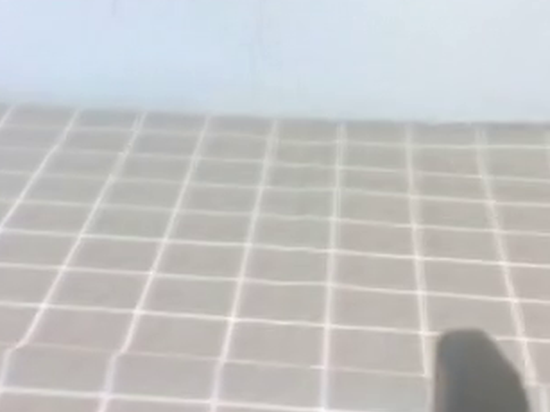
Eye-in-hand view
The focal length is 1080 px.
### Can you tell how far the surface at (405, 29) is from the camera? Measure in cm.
76.9

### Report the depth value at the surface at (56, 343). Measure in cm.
53.4

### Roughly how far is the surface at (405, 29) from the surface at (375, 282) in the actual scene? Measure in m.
0.244

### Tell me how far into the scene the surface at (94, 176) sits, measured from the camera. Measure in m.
0.716

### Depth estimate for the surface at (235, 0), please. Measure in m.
0.770

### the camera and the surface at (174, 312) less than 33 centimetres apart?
nope

